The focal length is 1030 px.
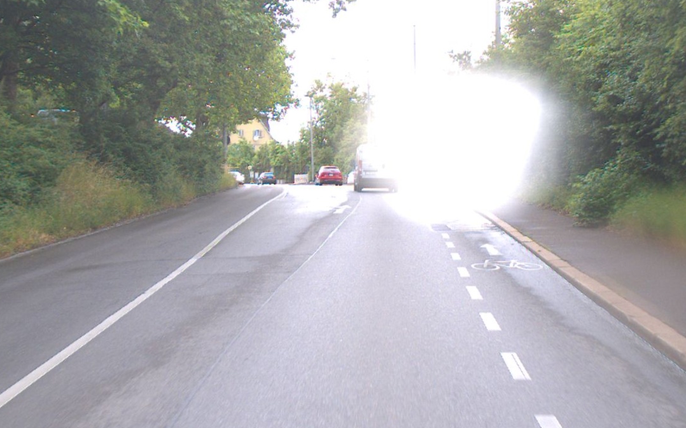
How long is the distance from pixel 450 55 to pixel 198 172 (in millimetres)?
19420

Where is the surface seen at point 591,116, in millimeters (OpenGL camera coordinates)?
(5568, 2086, -22710)

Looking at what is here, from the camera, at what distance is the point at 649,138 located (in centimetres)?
1890

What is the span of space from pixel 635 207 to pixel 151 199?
17092 mm

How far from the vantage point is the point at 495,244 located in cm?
1720

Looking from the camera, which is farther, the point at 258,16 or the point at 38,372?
the point at 258,16

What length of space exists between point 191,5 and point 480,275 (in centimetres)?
2116

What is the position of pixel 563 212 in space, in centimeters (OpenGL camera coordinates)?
(523, 4, -2424)

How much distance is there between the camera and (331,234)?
19.9 metres

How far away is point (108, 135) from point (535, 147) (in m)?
13.7

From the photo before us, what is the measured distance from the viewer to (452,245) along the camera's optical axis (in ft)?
56.5

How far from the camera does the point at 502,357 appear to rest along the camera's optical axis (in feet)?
25.6

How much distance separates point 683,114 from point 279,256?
21.3 feet

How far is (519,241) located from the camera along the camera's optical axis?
1767 centimetres

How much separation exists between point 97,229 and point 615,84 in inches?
476

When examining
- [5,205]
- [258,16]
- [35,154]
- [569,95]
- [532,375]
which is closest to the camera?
[532,375]

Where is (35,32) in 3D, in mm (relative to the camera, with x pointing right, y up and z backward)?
(-7650, 4323, -25766)

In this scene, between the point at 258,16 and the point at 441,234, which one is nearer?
the point at 441,234

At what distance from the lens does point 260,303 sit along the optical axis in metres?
10.8

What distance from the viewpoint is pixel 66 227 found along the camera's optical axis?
2163cm

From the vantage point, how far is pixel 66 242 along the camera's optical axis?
2087cm

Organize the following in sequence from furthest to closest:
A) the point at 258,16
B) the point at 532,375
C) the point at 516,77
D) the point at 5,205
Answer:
the point at 258,16 → the point at 516,77 → the point at 5,205 → the point at 532,375

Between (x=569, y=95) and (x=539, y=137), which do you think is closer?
(x=569, y=95)
